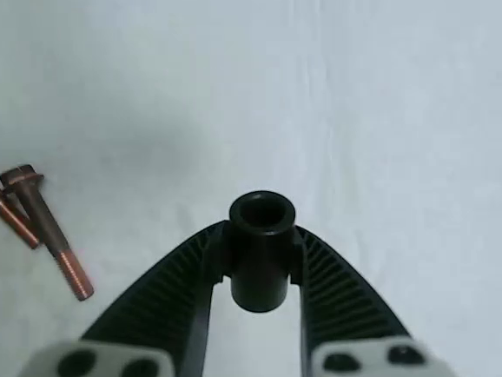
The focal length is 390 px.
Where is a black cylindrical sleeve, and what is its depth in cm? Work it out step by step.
Pixel: (261, 275)
Opposite edges: (229, 252), (301, 252)
Apparent span = 301 - 229 = 72 px
True span ~ 2.3 cm
Distance = focal length * true span / apparent span = 390 * 2.3 / 72 = 12.5 cm
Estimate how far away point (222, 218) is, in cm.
20.9
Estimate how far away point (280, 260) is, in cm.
12.4
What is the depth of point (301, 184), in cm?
20.6
